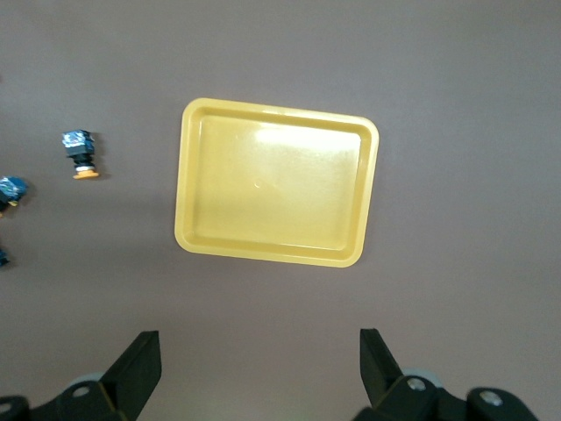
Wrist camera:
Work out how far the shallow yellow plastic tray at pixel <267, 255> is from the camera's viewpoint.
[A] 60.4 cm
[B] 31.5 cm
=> A
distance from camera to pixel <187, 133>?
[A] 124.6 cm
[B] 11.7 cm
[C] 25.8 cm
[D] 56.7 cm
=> D
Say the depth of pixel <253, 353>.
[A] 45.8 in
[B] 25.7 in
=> B
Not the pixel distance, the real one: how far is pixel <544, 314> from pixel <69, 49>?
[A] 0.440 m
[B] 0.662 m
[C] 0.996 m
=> C
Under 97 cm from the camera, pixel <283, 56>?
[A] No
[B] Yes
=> B
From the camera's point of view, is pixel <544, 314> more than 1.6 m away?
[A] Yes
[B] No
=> B
